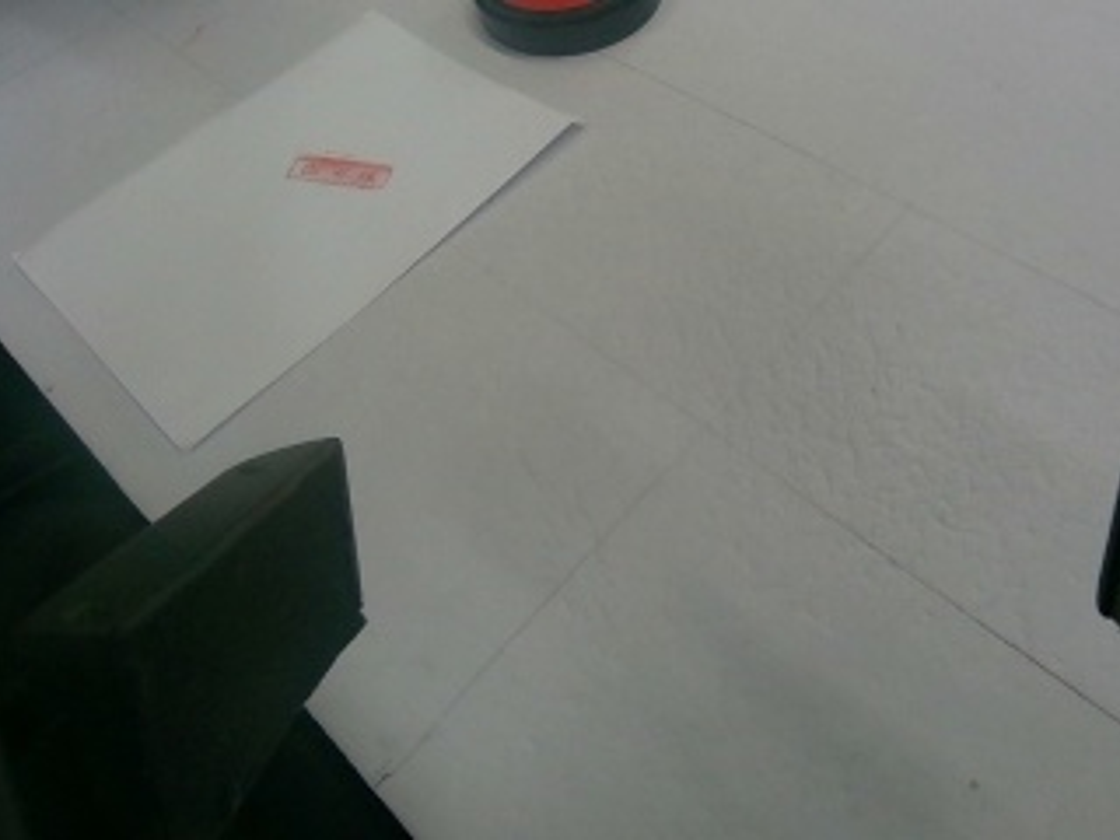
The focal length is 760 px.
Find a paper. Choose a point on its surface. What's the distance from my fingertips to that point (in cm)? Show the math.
Where the fingertips would meet: pixel (716, 463), depth ≈ 11.2 cm
Paper: pixel (208, 271), depth ≈ 23.0 cm
Forward = object depth - fingertip depth = 23.0 - 11.2 = 11.8 cm
Right of the fingertips ≈ -14.5 cm
Down from the fingertips ≈ -5.1 cm
Distance = √(forward² + right² + down²) = √(11.8² + (-14.5)² + (-5.1)²) = 19.4 cm
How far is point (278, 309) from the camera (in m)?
0.220
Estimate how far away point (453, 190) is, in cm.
23.7
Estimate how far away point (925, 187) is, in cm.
22.2
